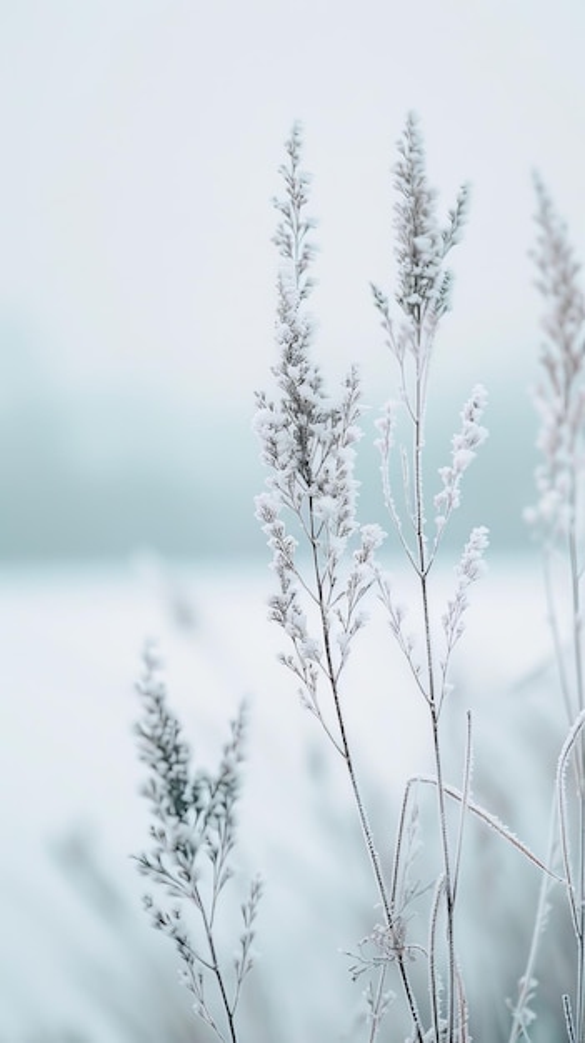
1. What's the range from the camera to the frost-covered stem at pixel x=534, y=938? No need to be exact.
59 cm
